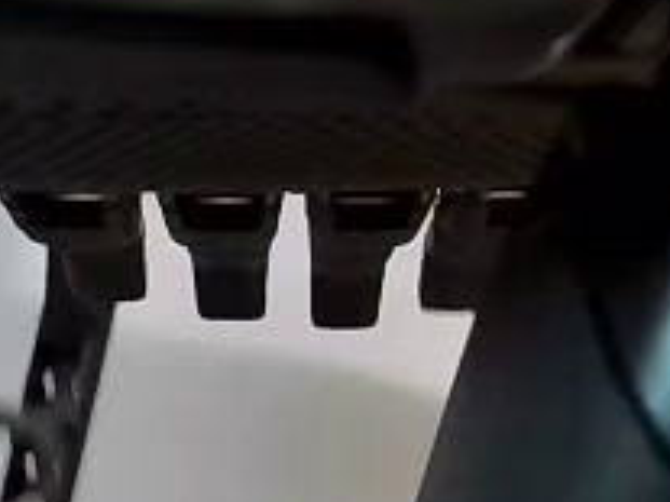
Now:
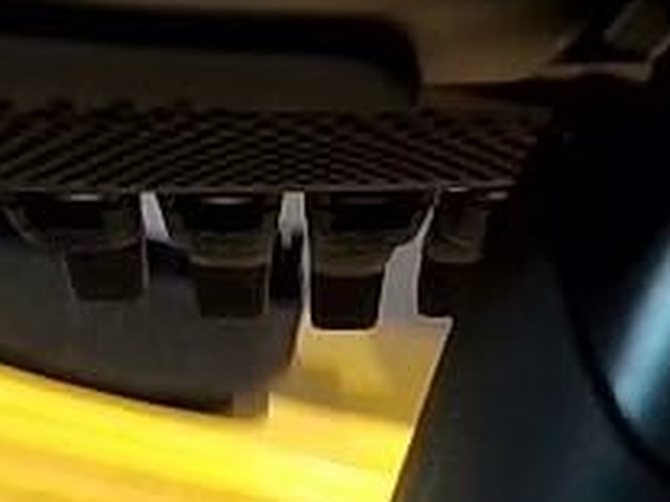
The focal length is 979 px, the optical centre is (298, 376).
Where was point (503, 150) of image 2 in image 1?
on the gripper
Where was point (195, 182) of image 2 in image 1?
on the gripper
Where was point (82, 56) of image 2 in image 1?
on the gripper
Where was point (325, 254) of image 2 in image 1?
on the gripper
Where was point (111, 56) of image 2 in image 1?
on the gripper
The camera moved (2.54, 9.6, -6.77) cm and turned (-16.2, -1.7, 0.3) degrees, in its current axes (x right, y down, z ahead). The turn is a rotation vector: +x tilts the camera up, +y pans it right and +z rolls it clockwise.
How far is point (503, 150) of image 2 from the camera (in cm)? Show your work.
Match in image 1: it moves with the camera, so can't triangulate
Depth by eye ≈ 8.0 cm
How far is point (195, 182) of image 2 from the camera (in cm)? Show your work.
Match in image 1: it moves with the camera, so can't triangulate
Depth by eye ≈ 9.5 cm
